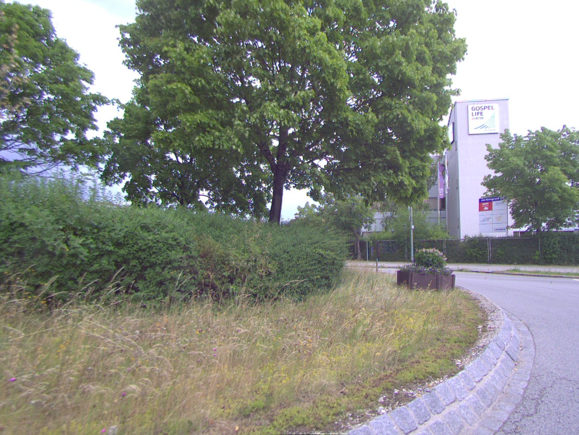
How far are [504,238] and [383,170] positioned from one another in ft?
64.7

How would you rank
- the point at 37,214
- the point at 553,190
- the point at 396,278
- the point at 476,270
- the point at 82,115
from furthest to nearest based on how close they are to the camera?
the point at 553,190
the point at 476,270
the point at 82,115
the point at 396,278
the point at 37,214

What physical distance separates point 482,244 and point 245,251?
2252 cm

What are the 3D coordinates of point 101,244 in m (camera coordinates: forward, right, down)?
(4.78, -2.41, 0.34)

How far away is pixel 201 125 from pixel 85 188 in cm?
273

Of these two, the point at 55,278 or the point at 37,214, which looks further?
the point at 55,278

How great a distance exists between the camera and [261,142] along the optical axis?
880 cm

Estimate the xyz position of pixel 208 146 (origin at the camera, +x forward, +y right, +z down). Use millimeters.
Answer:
(7588, -1676, -1429)

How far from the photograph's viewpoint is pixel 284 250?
6554 mm

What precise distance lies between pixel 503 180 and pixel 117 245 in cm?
2389

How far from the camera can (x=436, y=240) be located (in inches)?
1018

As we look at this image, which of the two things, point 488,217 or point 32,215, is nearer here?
point 32,215

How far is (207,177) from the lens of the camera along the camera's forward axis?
15947 millimetres

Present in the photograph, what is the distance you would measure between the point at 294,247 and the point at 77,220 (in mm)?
3383

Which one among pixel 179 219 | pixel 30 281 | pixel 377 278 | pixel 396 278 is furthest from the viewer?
pixel 396 278

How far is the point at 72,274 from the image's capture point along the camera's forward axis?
188 inches

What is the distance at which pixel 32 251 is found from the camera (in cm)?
469

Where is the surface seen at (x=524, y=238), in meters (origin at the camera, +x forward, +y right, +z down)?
(22.26, 15.32, 1.31)

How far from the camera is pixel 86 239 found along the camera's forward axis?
15.5 feet

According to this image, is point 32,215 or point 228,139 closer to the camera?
point 32,215

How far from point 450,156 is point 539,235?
22.4m

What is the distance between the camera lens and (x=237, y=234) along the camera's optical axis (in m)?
6.64

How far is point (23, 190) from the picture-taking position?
16.8 ft
